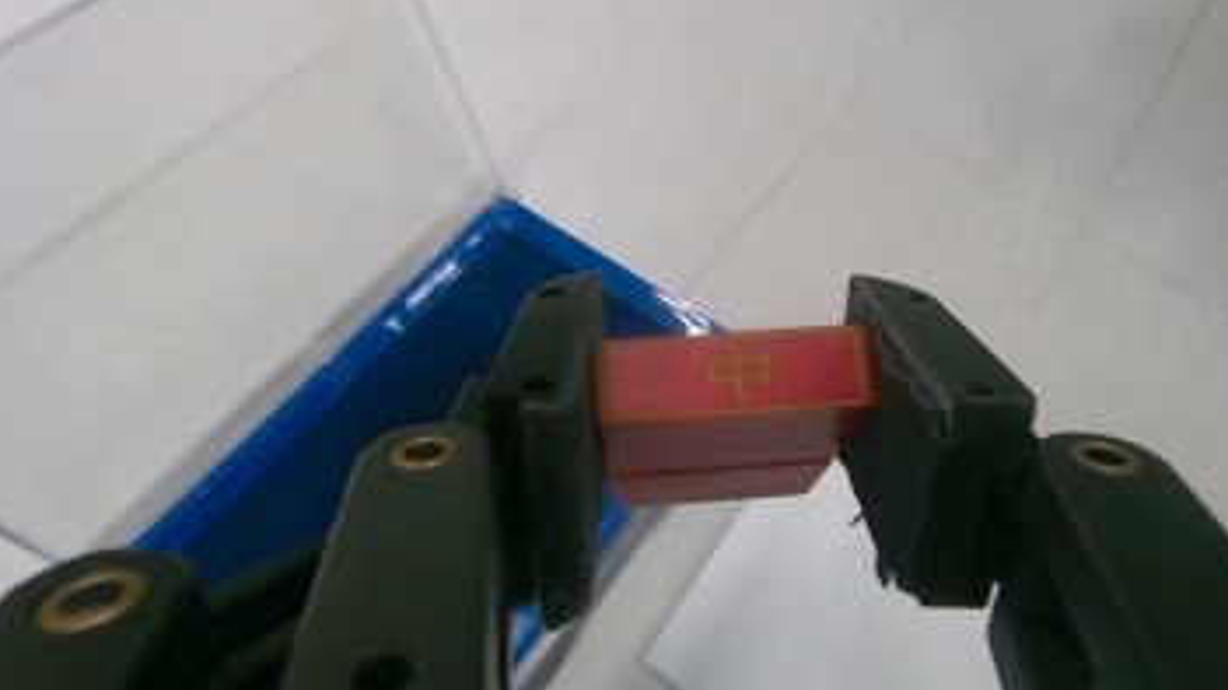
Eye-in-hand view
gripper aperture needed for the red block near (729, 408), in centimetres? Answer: about 3cm
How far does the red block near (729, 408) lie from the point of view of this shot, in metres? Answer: about 0.10m
